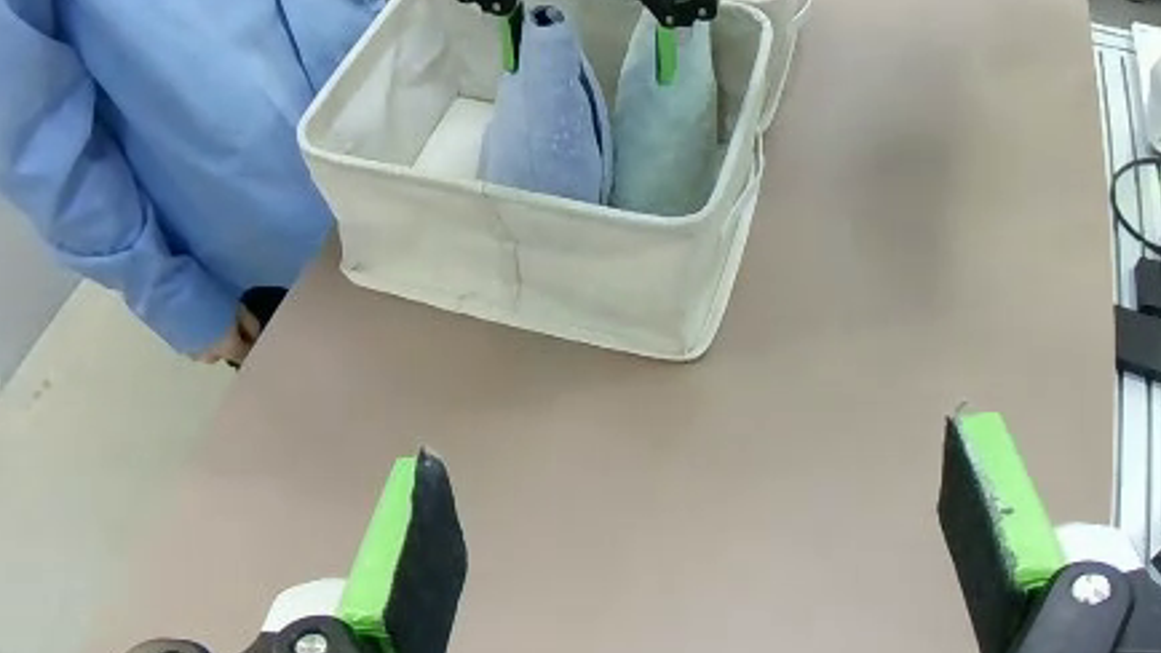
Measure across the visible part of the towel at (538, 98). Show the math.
Real span ≈ 6.8 cm
Edges: (500, 90), (607, 114)
Span in pixels = √((607 - 500)² + (114 - 90)²) = 110 px
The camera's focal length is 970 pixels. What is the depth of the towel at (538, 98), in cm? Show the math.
Depth = focal length × real span / span in pixels = 970 × 6.8 / 110 = 60.0 cm
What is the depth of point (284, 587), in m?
0.537
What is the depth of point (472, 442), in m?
0.607
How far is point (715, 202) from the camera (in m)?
0.552
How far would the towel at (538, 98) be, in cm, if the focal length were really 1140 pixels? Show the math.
Depth = focal length × real span / span in pixels = 1140 × 6.8 / 110 = 70.5 cm
